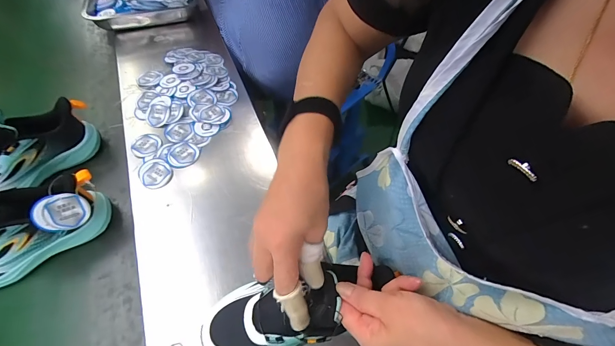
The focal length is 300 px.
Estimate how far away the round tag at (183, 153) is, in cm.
50.7
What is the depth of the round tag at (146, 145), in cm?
51.8
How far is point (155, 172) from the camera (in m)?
0.48
